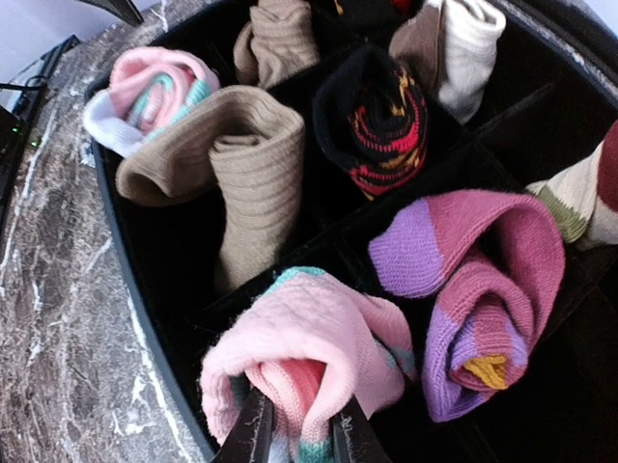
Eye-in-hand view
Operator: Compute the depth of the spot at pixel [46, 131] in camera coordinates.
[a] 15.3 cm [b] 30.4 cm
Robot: [b] 30.4 cm
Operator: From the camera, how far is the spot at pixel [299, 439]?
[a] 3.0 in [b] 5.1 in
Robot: [a] 3.0 in
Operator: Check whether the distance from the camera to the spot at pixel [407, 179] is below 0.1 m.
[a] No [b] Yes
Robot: [a] No
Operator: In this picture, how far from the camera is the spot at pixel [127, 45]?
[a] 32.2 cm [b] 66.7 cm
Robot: [a] 32.2 cm
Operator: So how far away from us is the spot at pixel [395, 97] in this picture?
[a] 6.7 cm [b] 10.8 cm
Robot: [b] 10.8 cm
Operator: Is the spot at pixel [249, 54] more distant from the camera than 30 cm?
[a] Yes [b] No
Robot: [b] No
